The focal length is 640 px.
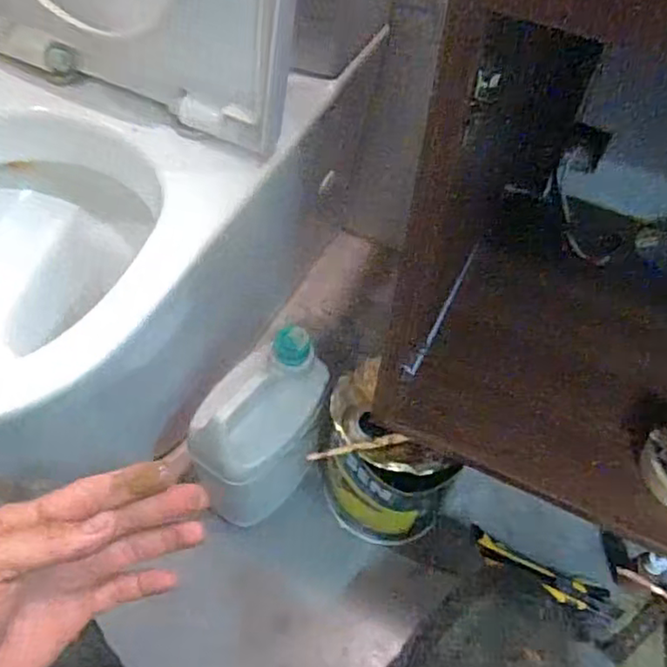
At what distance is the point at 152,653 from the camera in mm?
737

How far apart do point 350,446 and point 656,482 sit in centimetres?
29.6

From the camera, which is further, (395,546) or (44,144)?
(395,546)

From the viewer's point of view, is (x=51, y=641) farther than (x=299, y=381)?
No

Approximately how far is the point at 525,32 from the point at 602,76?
10.4 centimetres

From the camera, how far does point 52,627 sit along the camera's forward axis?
0.327m

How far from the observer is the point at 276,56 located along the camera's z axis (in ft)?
1.826

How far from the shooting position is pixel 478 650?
580 millimetres

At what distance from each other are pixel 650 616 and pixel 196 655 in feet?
1.761

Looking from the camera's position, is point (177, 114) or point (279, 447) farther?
point (279, 447)

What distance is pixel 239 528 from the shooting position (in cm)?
81.2

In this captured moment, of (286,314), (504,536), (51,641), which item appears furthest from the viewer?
(286,314)

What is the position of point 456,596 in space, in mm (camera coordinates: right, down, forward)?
(149, 317, 774)

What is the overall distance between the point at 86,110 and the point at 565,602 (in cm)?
78.6

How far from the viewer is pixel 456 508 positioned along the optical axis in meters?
0.920

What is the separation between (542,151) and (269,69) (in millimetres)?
388

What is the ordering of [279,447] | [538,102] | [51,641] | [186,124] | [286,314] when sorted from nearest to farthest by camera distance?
[51,641] → [186,124] → [279,447] → [538,102] → [286,314]

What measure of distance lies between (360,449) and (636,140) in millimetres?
484

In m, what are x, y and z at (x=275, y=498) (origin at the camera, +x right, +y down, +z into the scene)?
(-0.075, 0.213, 0.828)

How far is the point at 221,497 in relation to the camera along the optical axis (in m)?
0.813

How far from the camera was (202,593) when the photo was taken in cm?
77.9

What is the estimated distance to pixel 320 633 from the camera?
778 mm

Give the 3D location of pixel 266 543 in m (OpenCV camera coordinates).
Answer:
(-0.085, 0.267, 0.813)
